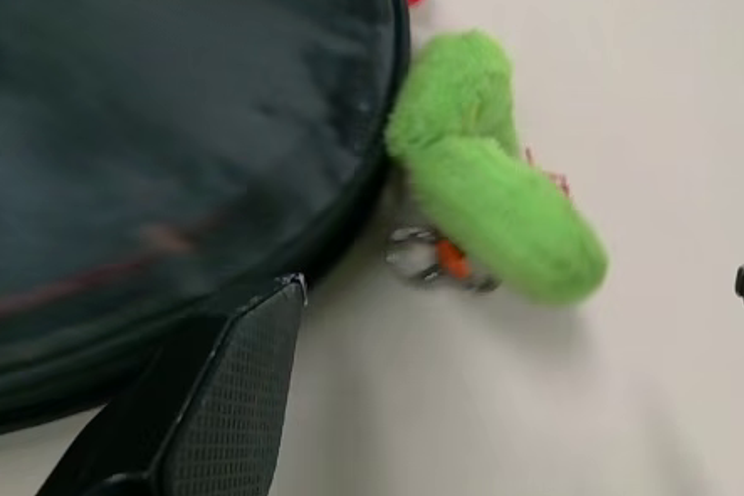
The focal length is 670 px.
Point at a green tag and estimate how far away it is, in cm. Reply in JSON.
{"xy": [487, 179], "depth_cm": 14.9}
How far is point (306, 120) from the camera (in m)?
0.15
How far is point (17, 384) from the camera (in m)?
0.10
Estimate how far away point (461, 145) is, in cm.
15.1
